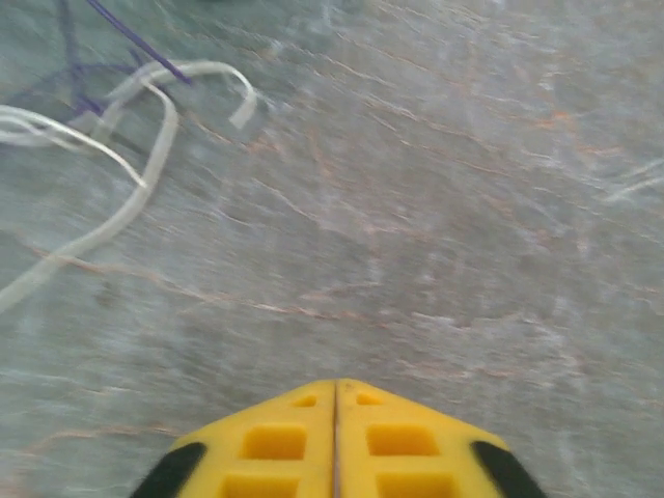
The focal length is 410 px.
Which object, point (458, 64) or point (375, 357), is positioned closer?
point (375, 357)

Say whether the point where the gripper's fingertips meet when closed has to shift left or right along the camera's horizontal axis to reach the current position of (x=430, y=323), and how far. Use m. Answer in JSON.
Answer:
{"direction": "right", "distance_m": 0.041}

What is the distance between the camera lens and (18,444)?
0.122m

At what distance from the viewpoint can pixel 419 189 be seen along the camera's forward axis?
19.6 centimetres

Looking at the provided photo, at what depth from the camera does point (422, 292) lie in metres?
0.183

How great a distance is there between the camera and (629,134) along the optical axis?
265 mm

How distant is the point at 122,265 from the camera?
14.4cm

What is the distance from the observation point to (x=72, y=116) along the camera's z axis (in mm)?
150

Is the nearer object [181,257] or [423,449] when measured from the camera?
[423,449]

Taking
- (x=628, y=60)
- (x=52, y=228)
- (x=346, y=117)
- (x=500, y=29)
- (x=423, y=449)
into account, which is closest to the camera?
(x=423, y=449)

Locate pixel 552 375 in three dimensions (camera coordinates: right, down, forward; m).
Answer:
(0.105, 0.063, 0.196)

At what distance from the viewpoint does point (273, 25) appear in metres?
0.191

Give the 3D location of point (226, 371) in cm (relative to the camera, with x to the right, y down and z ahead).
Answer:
(-4.0, 4.6, 14.7)

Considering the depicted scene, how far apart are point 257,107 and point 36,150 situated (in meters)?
0.085

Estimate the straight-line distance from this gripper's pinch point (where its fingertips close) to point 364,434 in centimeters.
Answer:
2.7

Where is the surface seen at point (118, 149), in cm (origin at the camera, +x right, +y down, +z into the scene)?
(-8.3, -3.6, 15.3)

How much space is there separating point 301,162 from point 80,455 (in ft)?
0.433

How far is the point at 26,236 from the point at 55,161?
0.094ft

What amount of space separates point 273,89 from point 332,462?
16.1 cm

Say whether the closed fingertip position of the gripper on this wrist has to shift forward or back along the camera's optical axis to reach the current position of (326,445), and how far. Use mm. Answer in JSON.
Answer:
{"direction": "back", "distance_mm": 30}

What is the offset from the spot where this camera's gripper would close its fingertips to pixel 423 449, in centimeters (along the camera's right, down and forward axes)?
(1.5, 0.1, -2.3)

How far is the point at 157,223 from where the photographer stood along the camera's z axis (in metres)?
0.151

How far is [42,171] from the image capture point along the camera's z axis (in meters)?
0.142

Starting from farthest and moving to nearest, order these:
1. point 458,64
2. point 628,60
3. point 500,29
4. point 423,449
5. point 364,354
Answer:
point 628,60
point 500,29
point 458,64
point 364,354
point 423,449

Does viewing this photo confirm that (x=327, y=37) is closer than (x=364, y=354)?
No

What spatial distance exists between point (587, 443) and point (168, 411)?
190 mm

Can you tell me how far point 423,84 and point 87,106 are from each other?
15.7cm
